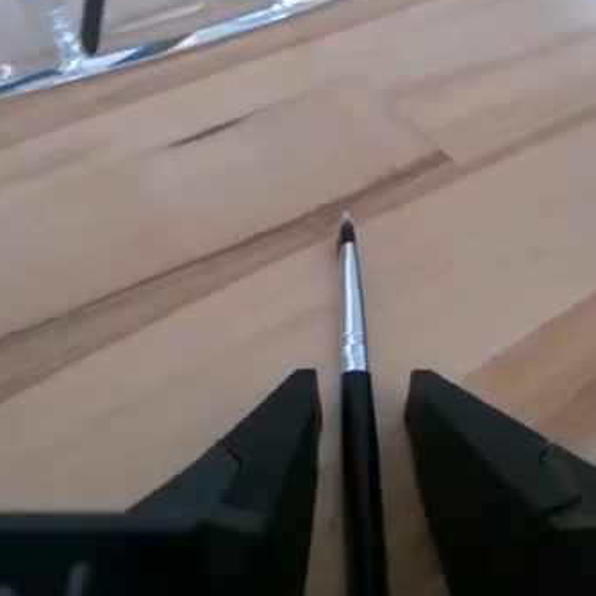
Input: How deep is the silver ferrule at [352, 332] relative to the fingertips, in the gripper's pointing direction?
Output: 1.0 cm
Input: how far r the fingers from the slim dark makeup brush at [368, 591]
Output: 3.3 cm
